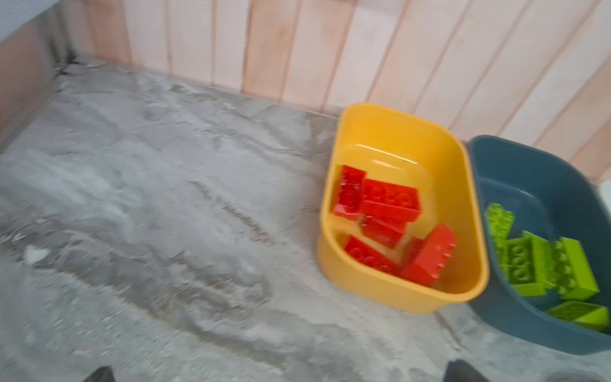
Judging by eye, pixel (473, 28) is 18.0 inches from the camera.
The estimated distance from pixel (149, 368) to pixel (31, 353) is 3.6 inches.
As for pixel (84, 245) and pixel (31, 353), the farther away is pixel (84, 245).
The distance from the camera to pixel (366, 14) exceeds that to pixel (225, 321) by 5.9 inches.
The distance from the camera to pixel (49, 224) is 12.4 inches.
Judging by eye, pixel (149, 368) is 10.4 inches from the camera.
